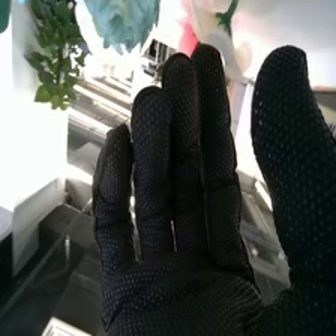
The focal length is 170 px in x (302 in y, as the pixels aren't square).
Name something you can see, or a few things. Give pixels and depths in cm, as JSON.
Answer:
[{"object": "pale teal bloom", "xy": [125, 18], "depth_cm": 10.0}]

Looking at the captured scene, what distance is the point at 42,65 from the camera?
7.754 feet

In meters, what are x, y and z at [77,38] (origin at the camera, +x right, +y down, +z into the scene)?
(-1.364, -1.058, 2.474)

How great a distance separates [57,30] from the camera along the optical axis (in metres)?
2.280

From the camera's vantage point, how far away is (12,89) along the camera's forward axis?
220.5 cm

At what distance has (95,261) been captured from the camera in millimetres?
2572

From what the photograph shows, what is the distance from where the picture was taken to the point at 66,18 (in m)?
2.292

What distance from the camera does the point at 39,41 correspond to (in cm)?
224.8

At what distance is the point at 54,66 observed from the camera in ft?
7.917

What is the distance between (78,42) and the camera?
2518mm

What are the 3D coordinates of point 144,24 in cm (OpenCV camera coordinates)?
(-1.6, -4.9, 10.5)
